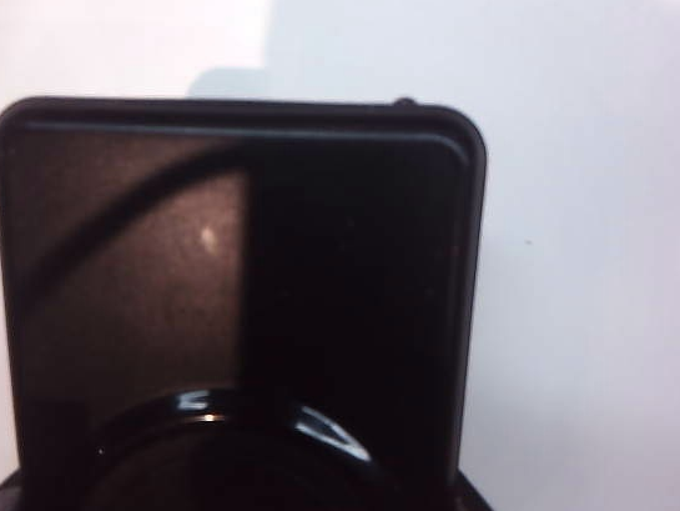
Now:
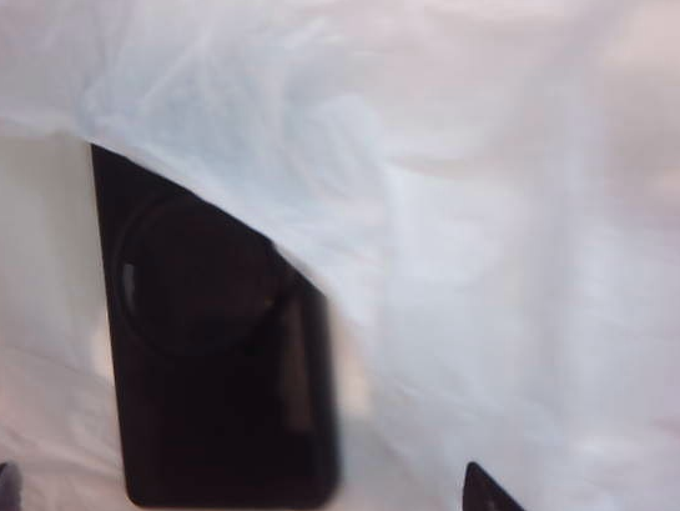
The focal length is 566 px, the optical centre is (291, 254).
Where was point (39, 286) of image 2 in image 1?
out of view
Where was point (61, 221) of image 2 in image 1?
out of view
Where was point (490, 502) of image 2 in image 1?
on the gripper
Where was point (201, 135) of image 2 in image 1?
out of view
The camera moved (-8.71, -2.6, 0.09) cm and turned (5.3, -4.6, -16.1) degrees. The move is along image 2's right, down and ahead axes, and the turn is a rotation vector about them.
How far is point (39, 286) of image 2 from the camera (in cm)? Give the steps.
Same point in image 1: out of view, so can't triangulate
Depth ≈ 21.2 cm
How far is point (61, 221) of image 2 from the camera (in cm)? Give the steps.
Same point in image 1: out of view, so can't triangulate
Depth ≈ 20.8 cm
